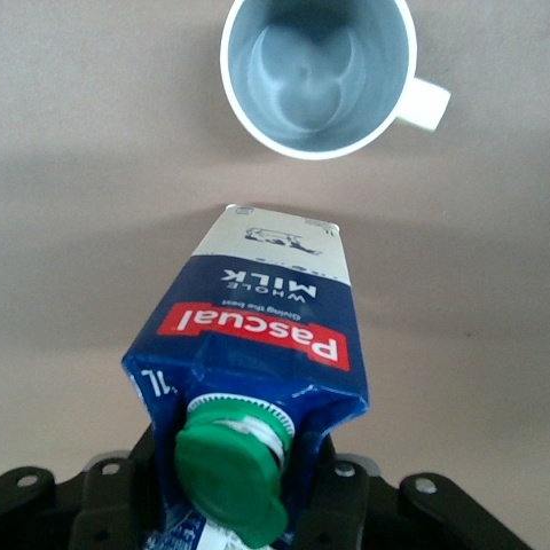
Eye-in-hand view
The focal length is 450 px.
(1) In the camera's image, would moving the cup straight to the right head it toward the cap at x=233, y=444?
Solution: no
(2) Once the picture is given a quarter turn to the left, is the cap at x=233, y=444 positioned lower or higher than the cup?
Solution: lower
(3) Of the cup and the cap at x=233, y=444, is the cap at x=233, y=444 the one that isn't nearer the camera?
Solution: no
